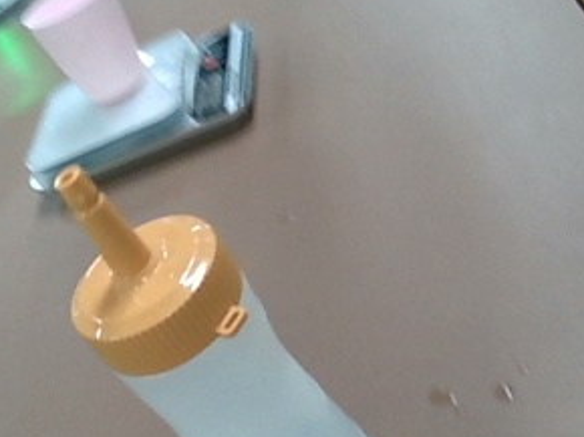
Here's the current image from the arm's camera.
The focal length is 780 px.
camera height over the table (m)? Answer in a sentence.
The camera is 0.29 m above the table.
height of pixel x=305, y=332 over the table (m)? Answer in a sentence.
Pixel x=305, y=332 is 0.00 m above the table.
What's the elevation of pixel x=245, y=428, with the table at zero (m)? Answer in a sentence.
Relative to the table, the height of pixel x=245, y=428 is 0.10 m.
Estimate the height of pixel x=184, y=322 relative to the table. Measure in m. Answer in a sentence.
Pixel x=184, y=322 is 0.15 m above the table.
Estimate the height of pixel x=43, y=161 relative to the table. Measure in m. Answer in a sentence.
Pixel x=43, y=161 is 0.04 m above the table.
